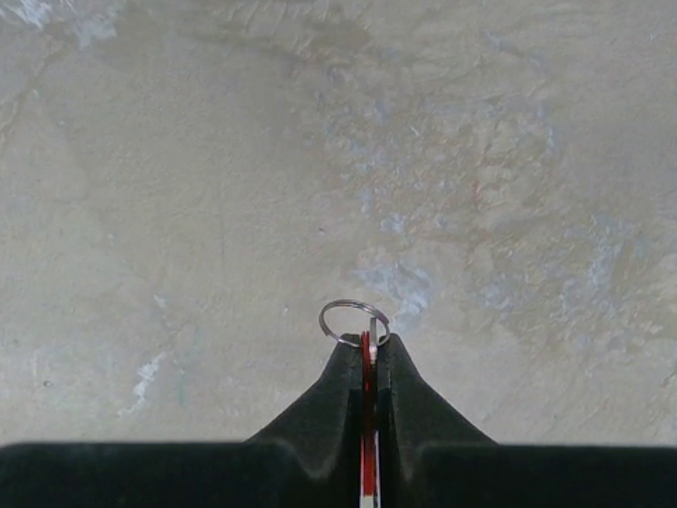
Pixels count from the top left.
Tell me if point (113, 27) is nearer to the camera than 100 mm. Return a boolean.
false
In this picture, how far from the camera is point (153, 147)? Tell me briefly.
About 198 mm.
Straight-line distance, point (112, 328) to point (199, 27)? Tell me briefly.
approx 111 mm
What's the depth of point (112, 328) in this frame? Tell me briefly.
It's roughly 206 mm from the lens.
